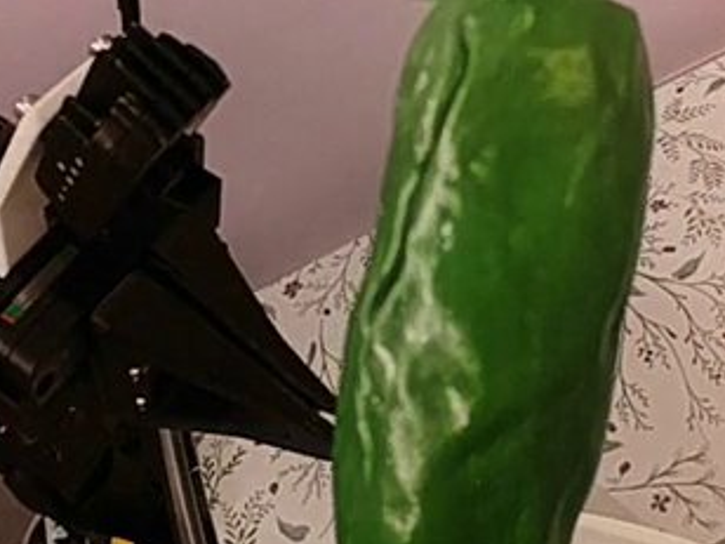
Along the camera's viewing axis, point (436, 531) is 3 inches out.
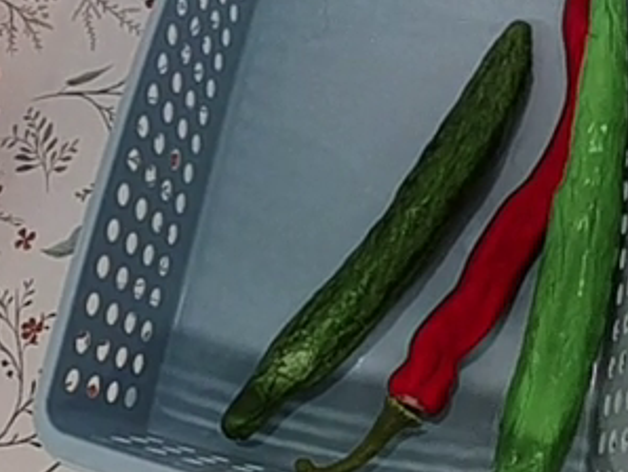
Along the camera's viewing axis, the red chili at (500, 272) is 11 inches out.
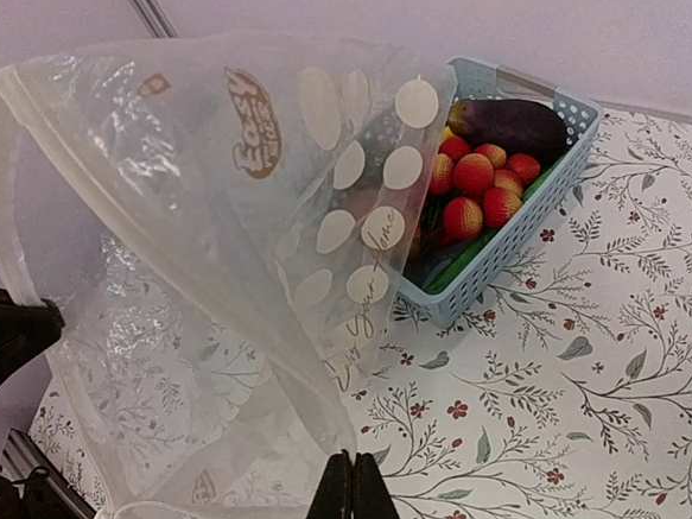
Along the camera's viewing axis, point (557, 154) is 15 inches out.
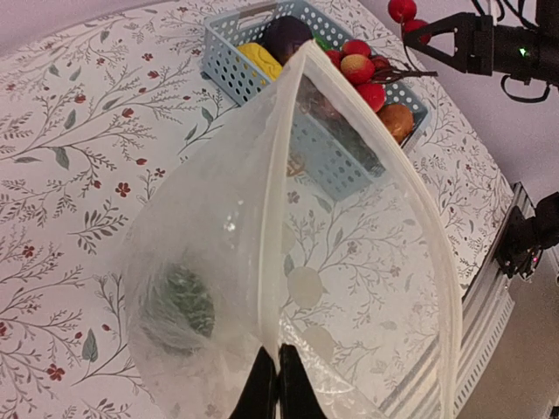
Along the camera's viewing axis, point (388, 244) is 15 inches out.
